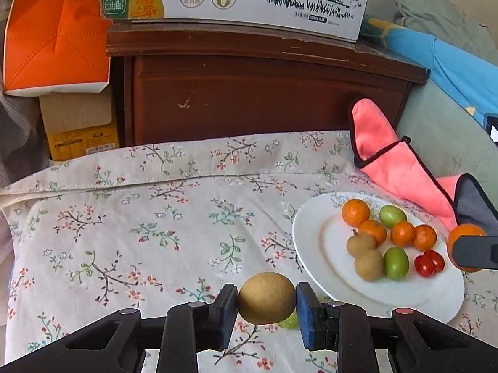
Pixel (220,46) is 6.1 inches above the table.
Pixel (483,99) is 6.9 inches above the table.
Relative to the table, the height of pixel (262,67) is 5.0 inches.
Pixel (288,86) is 4.1 inches above the table.
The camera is 8.6 inches above the table.
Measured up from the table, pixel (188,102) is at 3.1 inches.
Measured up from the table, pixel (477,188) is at 2.1 inches.
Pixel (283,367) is 0.0 inches above the table.
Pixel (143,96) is 3.5 inches above the table.
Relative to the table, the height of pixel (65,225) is 0.0 inches.
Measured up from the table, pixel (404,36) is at 8.5 inches.
